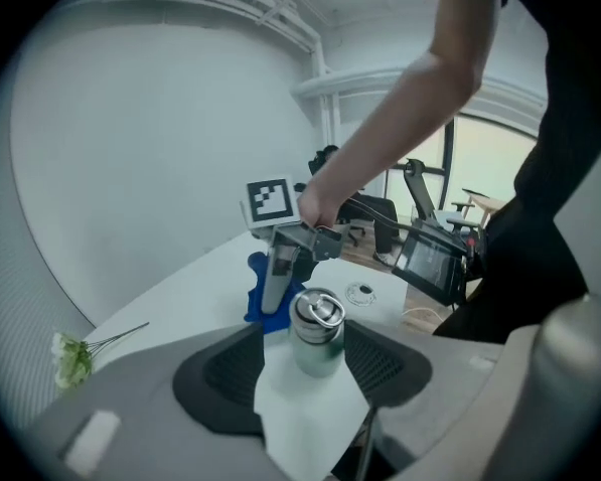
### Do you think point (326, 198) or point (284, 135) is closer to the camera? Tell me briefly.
Going with point (326, 198).

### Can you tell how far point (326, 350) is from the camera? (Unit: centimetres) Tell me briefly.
Estimated at 12.7 centimeters.

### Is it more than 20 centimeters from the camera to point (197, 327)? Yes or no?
yes

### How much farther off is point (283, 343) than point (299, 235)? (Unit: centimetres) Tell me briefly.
Something like 4.1 centimeters.

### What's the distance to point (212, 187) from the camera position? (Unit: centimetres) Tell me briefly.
Estimated at 125.7 centimeters.

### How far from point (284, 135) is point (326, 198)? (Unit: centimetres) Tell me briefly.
Just about 208.4 centimeters.

